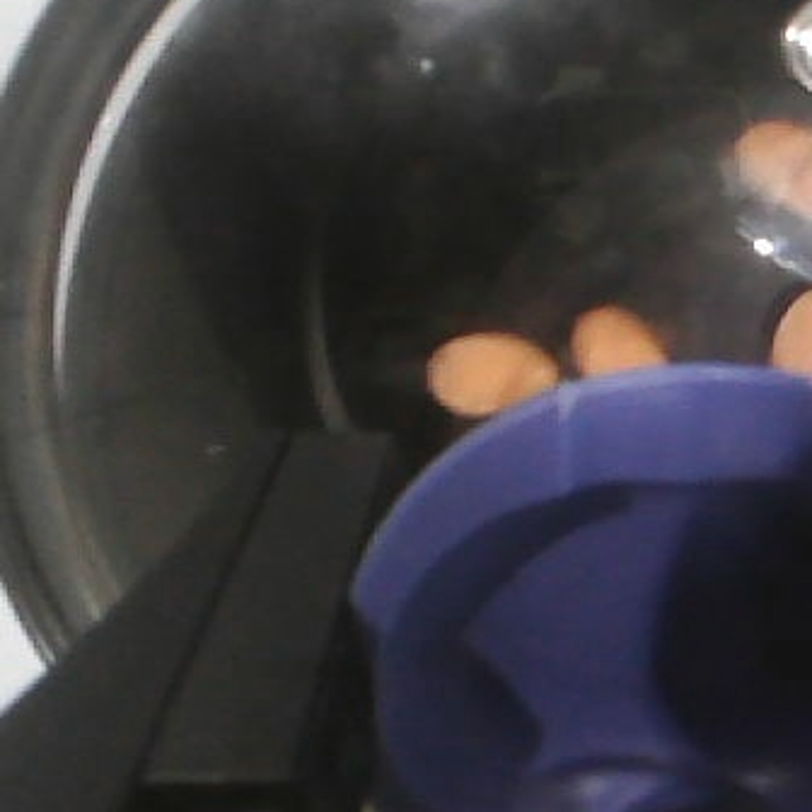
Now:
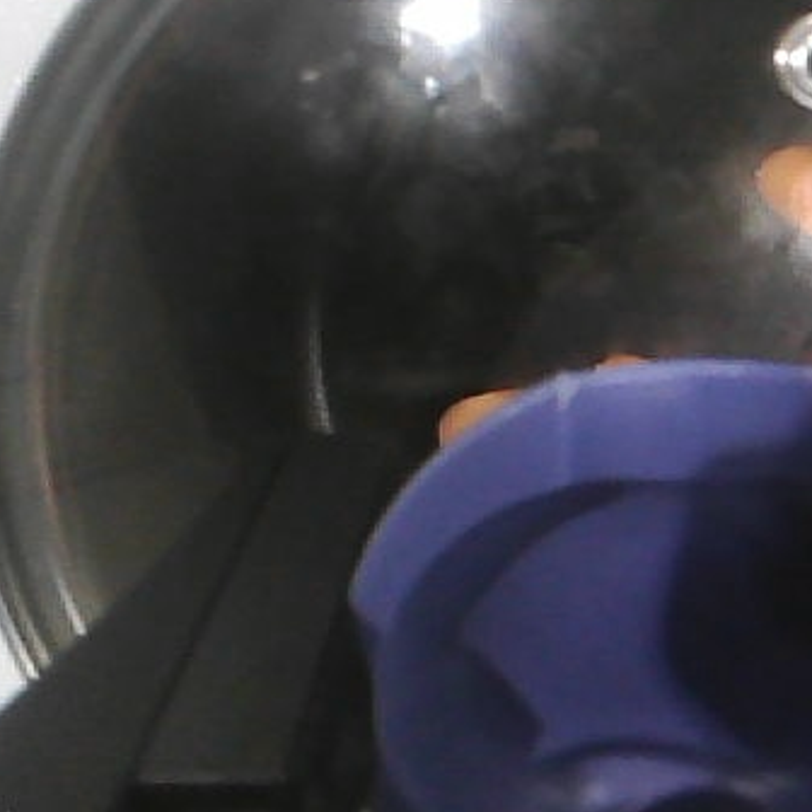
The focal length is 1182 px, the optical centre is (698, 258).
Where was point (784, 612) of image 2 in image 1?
moved
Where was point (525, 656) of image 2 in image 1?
moved
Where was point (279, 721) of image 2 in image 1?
on the gripper
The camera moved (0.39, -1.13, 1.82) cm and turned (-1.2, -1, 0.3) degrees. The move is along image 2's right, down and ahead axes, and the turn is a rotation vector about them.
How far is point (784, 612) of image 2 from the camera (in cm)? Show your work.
In image 1: it moved, so can't triangulate
Depth by eye: about 9.4 cm
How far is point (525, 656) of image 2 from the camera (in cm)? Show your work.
In image 1: it moved, so can't triangulate
Depth by eye: about 9.3 cm
